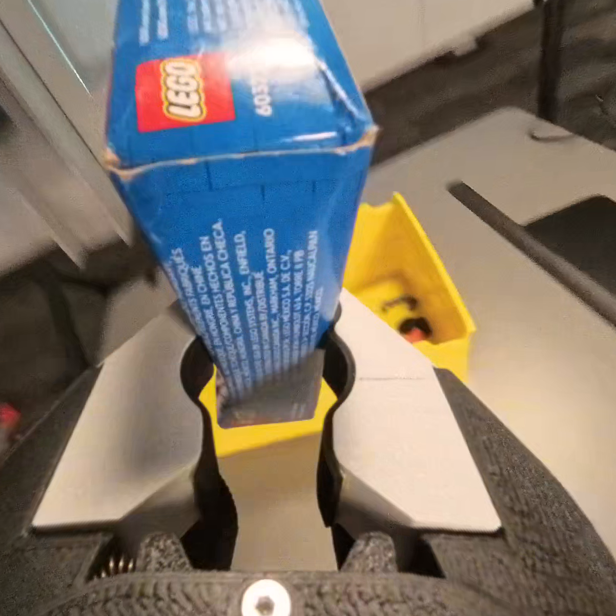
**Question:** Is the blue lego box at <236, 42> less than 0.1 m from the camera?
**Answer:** Yes.

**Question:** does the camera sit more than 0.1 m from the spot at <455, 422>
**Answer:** No.

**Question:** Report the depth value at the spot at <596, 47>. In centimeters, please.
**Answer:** 223.4 cm.

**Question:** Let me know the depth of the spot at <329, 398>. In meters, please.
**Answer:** 0.368 m.

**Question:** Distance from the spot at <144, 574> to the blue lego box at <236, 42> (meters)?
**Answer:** 0.075 m.

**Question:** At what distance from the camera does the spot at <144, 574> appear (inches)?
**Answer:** 2.0 in.

